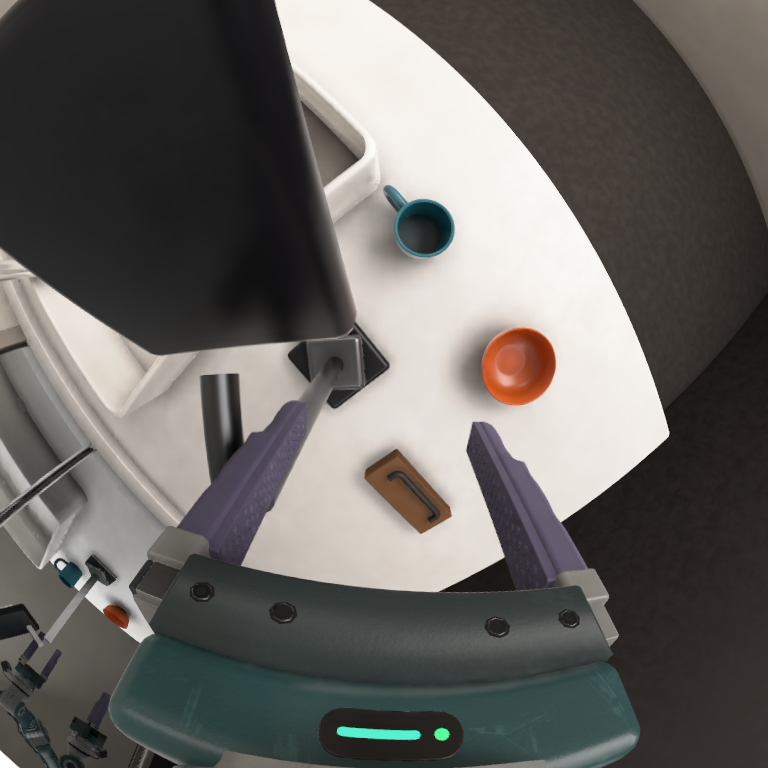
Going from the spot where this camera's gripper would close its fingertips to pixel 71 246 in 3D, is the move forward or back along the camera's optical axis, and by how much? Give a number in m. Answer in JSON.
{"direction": "back", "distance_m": 0.097}

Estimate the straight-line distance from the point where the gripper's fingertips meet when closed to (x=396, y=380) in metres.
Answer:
0.29

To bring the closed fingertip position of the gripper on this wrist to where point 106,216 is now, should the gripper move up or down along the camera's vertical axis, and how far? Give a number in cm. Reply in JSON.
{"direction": "up", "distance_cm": 6.7}

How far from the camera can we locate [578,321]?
42.3 centimetres

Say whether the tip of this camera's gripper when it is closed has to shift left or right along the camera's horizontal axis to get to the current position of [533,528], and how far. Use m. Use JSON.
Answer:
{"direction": "right", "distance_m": 0.042}

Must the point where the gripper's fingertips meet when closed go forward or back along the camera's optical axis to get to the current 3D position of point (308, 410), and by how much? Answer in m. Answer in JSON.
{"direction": "forward", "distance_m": 0.091}

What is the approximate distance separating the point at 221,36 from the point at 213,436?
13.5 cm

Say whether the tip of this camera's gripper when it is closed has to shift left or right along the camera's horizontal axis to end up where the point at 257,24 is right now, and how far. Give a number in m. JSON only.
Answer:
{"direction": "left", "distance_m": 0.024}

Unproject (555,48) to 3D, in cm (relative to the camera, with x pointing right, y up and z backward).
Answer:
(77.1, 150.8, -87.6)

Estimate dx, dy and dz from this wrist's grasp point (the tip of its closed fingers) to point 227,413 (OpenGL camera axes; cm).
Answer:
(-6.7, 0.9, 3.4)

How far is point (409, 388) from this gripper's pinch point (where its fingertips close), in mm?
295

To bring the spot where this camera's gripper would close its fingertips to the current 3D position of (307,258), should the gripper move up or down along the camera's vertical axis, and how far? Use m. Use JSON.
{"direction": "up", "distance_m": 0.059}

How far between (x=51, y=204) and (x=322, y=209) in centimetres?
8.1

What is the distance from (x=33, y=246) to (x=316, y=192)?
0.10 meters

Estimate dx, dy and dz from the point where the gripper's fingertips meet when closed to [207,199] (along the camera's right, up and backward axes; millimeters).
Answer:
(-46, 67, 98)

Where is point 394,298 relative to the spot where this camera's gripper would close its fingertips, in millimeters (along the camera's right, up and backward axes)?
(11, 129, -257)

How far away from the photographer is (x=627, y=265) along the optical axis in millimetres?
1187

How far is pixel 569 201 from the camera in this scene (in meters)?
1.12

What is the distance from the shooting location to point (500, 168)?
0.36 m

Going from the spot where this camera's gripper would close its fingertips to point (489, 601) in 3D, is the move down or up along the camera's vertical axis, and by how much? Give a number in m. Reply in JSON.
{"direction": "down", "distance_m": 0.019}
